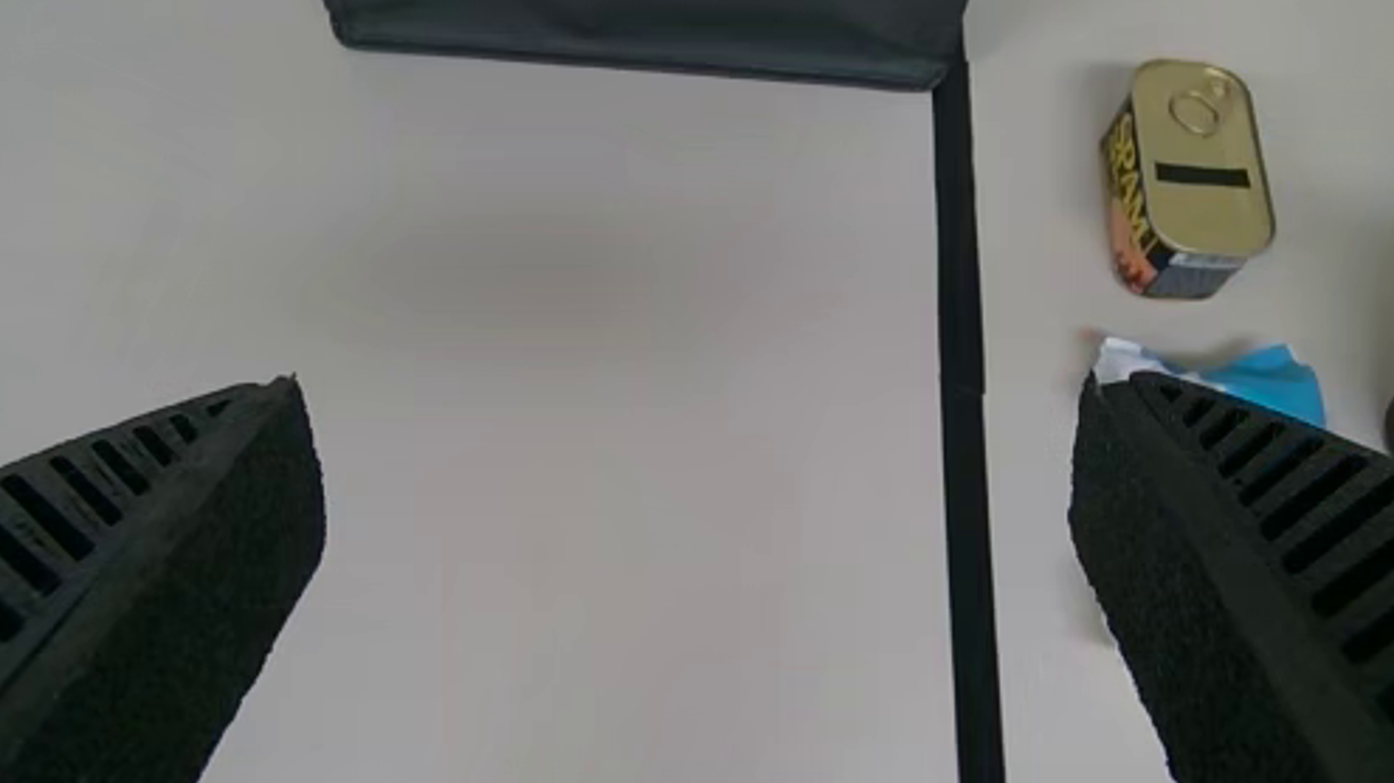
- the can at column 1189, row 212 len: 4.2 inches.
- required jaw opening for the can at column 1189, row 212: 2.5 inches.
